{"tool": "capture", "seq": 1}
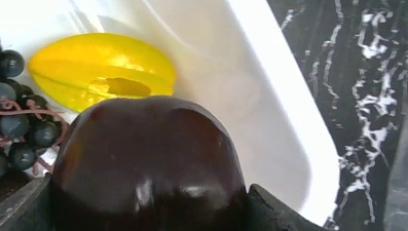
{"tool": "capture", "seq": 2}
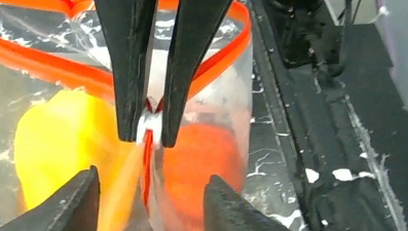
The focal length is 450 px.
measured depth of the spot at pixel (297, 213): 40.2 centimeters.
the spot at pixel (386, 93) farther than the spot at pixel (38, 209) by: 36.9 centimeters.
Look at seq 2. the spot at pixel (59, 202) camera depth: 11.0 centimeters.
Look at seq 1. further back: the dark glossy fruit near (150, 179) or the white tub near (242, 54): The white tub.
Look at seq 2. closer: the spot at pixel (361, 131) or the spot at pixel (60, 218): The spot at pixel (60, 218).
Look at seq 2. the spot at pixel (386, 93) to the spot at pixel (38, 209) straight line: 43.4 centimeters.
